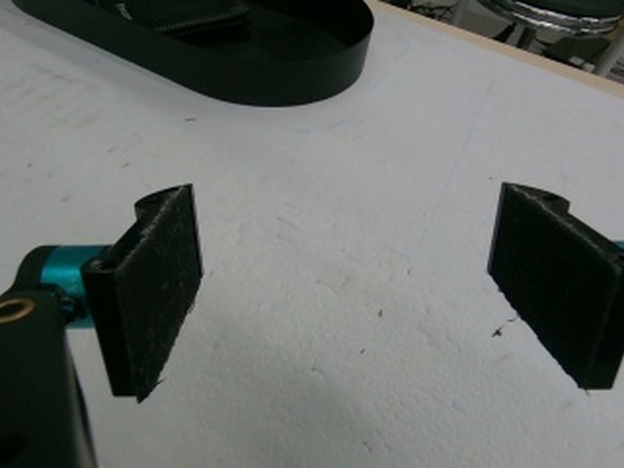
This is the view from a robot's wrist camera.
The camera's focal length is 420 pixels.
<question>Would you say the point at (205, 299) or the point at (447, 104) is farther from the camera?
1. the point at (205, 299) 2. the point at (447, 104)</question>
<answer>2. the point at (447, 104)</answer>
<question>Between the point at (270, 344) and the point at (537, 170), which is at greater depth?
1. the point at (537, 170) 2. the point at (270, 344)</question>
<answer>1. the point at (537, 170)</answer>
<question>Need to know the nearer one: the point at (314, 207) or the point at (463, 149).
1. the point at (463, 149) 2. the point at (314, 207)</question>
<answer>2. the point at (314, 207)</answer>
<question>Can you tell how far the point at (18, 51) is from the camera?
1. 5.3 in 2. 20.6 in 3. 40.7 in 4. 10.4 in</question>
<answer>4. 10.4 in</answer>
